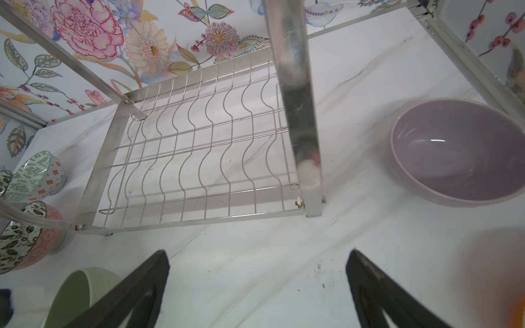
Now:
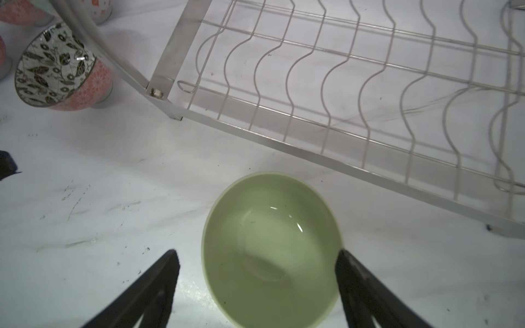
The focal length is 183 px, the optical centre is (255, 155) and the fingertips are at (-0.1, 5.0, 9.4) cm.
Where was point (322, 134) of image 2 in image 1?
[203, 202]
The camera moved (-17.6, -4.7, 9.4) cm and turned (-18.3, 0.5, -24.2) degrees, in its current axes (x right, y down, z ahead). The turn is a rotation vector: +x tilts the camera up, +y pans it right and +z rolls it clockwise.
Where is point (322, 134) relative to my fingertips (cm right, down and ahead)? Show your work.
In image 1: (203, 202)
Lens distortion: small
Without the rotation = (203, 202) rotated by (18.3, -0.5, 24.2) degrees = (199, 119)
Disparity in x = 199 − 322 = -123 px
Pixels from centre = 199 − 255 = -56 px
Depth = (focal length × move right − pixels from centre × move ahead) / disparity = (183 × (-17.6) − (-56) × 9.4) / (-123) = (-3220.8 − (-526.4)) / (-123) = -2694.4 / (-123) = 21.9 cm
Right of the camera ≈ 8.0 cm
Down from the camera ≈ -2.3 cm
From the fingertips = (right, down, depth) − fingertips = (8.0, -2.3, 21.9) − (-0.1, 5.0, 9.4) = (8.1, -7.3, 12.5) cm
If I closed now, would that point be between the fingertips? no
